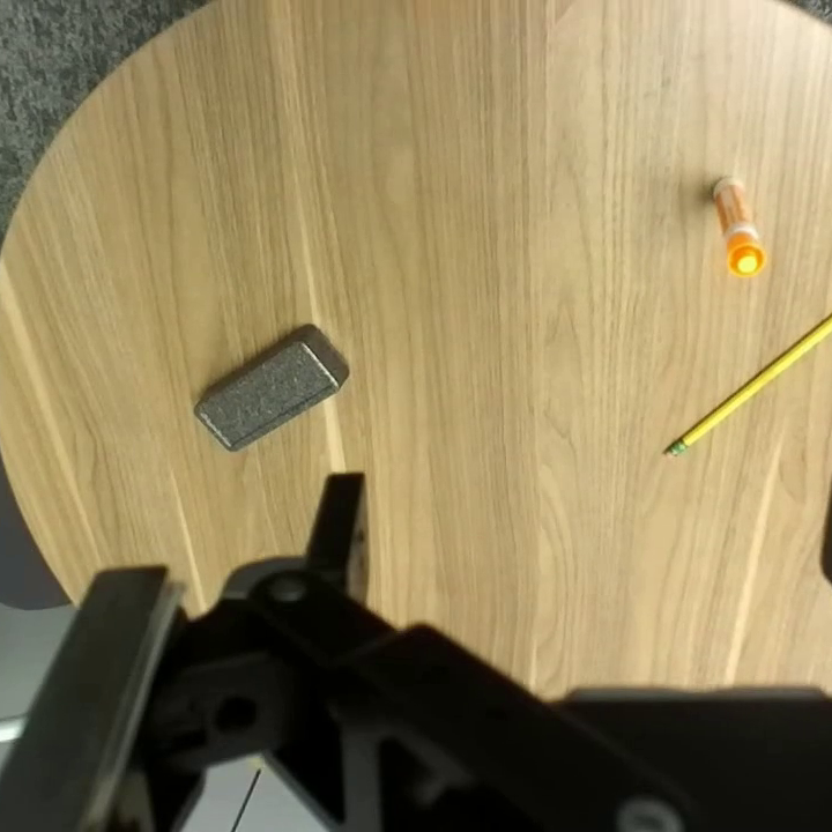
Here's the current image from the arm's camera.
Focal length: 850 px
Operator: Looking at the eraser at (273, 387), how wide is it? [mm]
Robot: 57
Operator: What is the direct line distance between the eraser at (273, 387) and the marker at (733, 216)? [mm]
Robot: 355
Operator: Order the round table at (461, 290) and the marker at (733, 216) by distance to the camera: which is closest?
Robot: marker
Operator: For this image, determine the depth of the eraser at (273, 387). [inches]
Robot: 25.8
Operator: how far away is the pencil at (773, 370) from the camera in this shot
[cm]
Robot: 58.8
